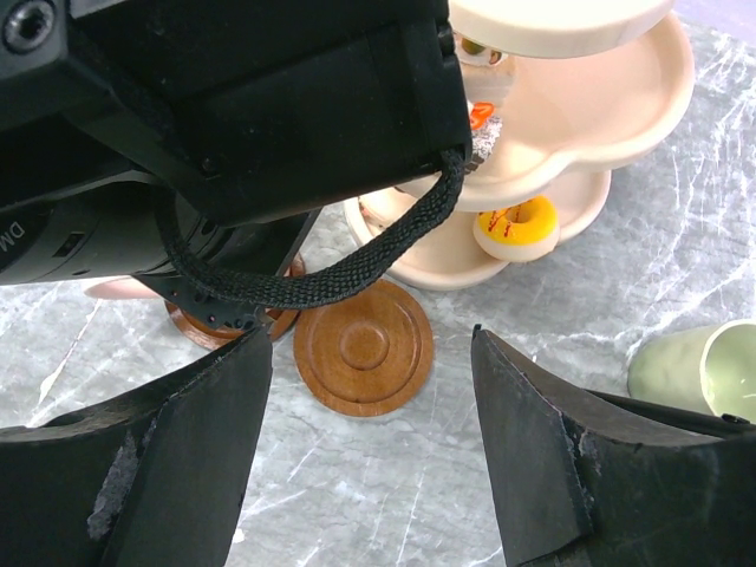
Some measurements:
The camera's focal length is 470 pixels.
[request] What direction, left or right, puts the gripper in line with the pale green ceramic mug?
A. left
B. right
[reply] B. right
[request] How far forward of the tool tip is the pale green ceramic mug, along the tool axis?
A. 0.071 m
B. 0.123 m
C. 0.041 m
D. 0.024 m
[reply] A. 0.071 m
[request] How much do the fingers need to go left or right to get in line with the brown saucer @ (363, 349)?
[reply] 0.014 m to the left
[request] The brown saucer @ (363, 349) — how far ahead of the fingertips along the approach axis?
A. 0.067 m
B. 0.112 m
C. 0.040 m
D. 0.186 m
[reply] B. 0.112 m
